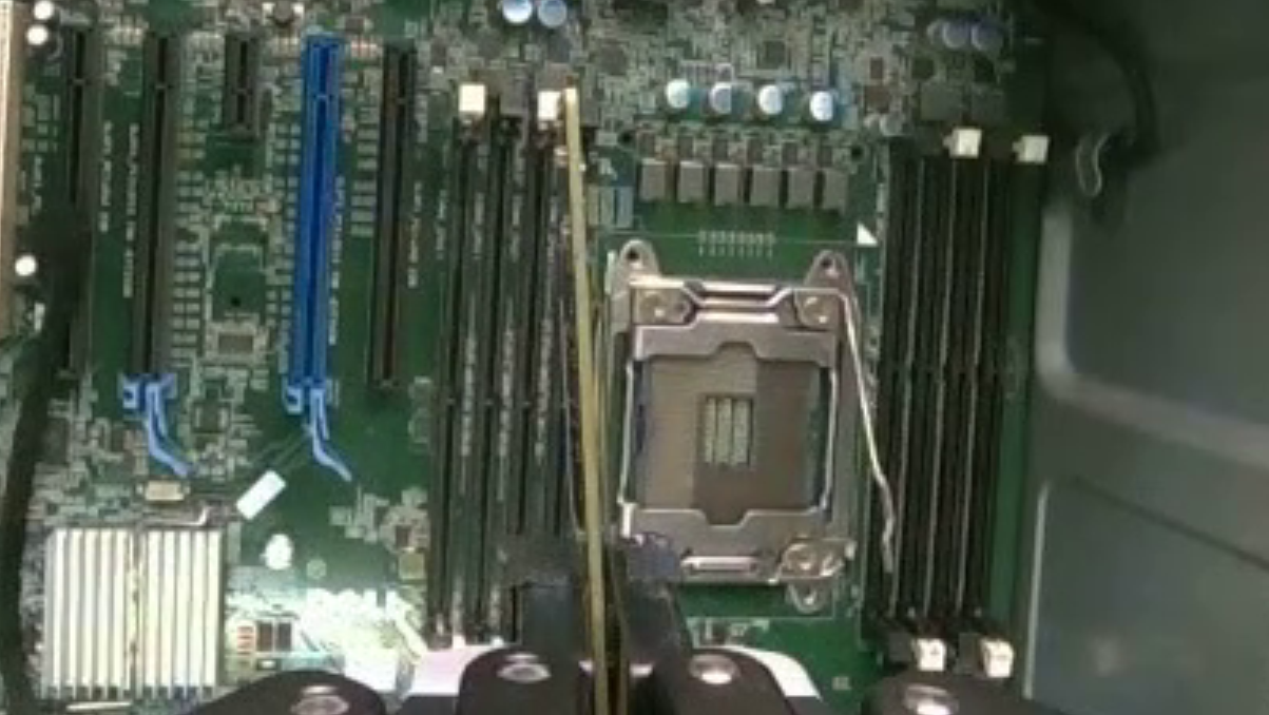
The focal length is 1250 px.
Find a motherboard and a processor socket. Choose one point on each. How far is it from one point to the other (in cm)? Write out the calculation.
Motherboard: at (216, 169), depth ≈ 33.0 cm
Processor socket: at (735, 406), depth ≈ 34.8 cm
Offset across the image ≈ 15.5 cm
Depth offset = 34.8 - 33.0 = 1.8 cm
Distance = sqrt(offset across the image^2 + depth offset^2) = sqrt(15.5^2 + 1.8^2) = 15.6 cm
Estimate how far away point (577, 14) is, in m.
0.343
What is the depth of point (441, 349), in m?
0.338
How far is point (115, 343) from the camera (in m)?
0.327
